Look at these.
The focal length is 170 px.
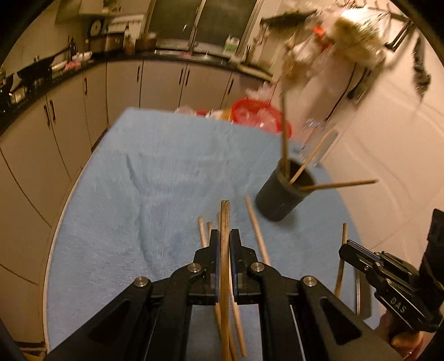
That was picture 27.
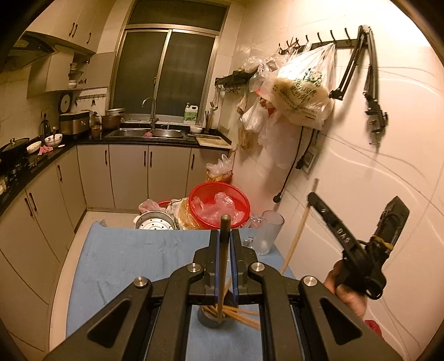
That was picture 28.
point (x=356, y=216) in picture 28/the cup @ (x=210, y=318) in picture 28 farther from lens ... point (x=356, y=216) in picture 28
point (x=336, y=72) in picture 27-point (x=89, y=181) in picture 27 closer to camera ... point (x=89, y=181) in picture 27
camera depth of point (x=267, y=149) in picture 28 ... 68.5 cm
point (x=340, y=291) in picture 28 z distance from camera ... 15.1 cm
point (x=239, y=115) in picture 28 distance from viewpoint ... 128.4 cm
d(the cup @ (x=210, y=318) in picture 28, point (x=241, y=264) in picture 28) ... 29.7 cm
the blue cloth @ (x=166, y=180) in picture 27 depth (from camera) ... 30.2 cm
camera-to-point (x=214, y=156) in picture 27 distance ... 38.7 cm
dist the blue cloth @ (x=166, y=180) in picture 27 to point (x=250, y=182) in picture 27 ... 17.6 cm
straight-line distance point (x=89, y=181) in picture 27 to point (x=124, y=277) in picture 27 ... 18.7 cm
